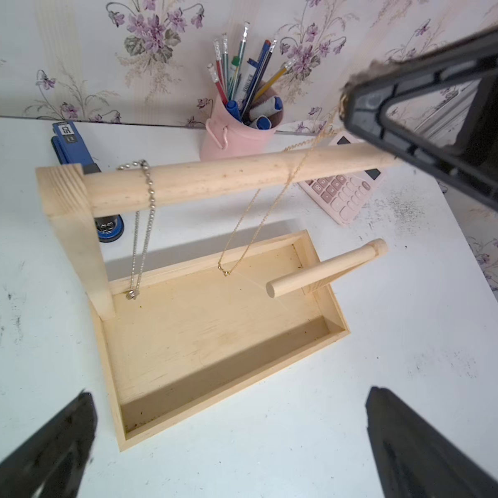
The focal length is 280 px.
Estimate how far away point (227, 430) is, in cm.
32.2
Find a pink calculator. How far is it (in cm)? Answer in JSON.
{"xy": [342, 192], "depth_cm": 50.2}
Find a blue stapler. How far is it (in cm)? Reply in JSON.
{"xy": [71, 149], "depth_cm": 33.4}
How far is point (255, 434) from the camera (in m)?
0.33
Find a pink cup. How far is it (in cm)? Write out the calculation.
Position in the image: (231, 139)
Endpoints: (205, 126), (269, 140)
Span in the image = √((269 - 205)² + (140 - 126)²) = 66 px
Real span ≈ 8.9 cm
Depth = focal length · real span / span in the image = 280 · 8.9 / 66 = 37.8 cm
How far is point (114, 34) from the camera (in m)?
0.34
